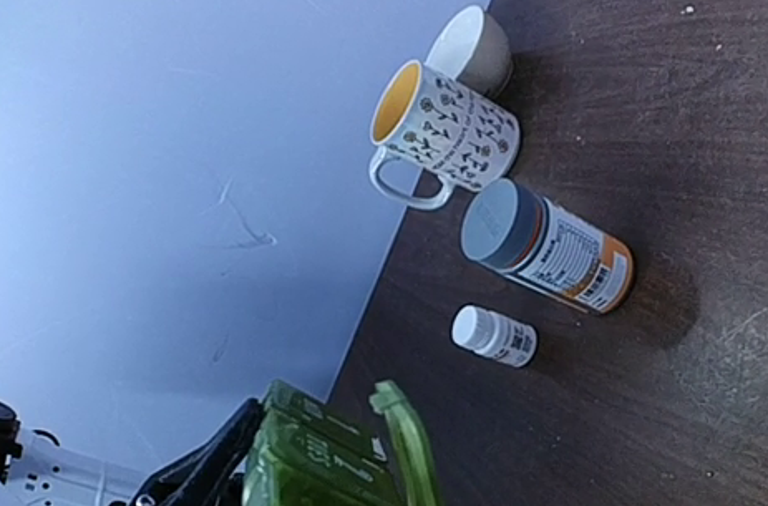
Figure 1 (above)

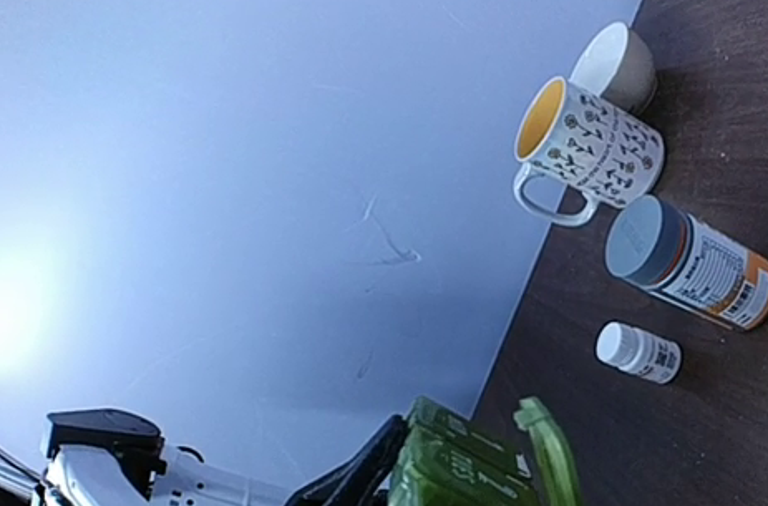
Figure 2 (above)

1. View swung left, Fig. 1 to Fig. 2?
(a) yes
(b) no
a
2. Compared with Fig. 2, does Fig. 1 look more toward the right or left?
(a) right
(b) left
a
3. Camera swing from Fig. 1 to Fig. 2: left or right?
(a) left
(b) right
a
